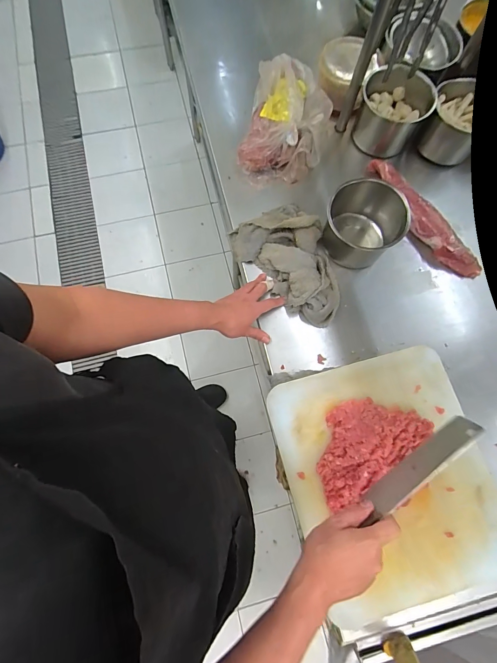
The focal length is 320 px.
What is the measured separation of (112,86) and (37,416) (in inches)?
92.68

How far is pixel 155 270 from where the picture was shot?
1.617 m

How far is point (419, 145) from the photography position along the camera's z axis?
0.796 meters

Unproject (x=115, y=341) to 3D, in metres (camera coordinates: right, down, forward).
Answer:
(-0.173, 0.013, 0.419)

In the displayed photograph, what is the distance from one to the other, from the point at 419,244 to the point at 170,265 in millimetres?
1184

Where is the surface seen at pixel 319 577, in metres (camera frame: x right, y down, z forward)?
(0.084, 0.288, 0.379)

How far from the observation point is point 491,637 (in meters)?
0.711

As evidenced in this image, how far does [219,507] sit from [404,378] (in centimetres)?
43.9

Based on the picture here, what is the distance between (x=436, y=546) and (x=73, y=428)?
60.7 cm

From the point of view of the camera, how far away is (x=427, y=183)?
0.837m

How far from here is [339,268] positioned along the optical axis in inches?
27.73

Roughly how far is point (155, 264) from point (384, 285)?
4.012 feet

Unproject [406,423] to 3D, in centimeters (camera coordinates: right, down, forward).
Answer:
(28.0, 16.4, 57.4)

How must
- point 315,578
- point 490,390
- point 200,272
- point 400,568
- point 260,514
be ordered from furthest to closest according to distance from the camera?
point 200,272
point 260,514
point 490,390
point 400,568
point 315,578

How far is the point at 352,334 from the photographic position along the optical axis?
664mm

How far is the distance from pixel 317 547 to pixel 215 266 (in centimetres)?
138.6

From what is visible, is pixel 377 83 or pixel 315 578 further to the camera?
pixel 377 83

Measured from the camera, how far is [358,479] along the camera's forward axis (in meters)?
0.533

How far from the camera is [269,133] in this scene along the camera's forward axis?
0.722 m

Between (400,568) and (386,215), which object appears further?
(386,215)

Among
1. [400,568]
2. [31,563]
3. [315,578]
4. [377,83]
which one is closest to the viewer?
[31,563]

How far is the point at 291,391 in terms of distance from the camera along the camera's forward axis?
0.600 m

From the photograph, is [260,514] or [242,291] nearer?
[242,291]
